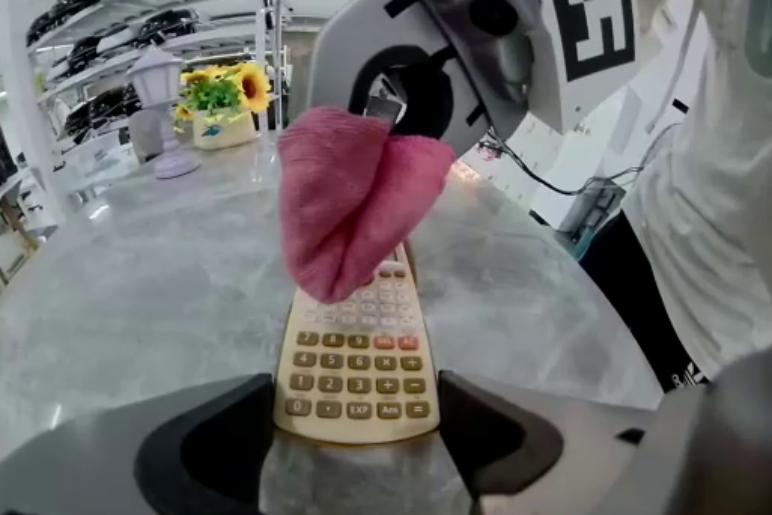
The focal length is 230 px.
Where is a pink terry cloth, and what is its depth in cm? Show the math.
Pixel: (358, 185)
Edges: (282, 183), (410, 233)
Size in the image = √((410 - 282)² + (233 - 183)²) = 137 px
Physical size ≈ 6.0 cm
Depth = focal length × physical size / size in the image = 230 × 6.0 / 137 = 10.1 cm
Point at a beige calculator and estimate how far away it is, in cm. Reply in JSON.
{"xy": [355, 371], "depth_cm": 9.8}
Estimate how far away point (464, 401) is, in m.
0.067
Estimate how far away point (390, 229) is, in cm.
10.1
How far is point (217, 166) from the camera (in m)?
0.310
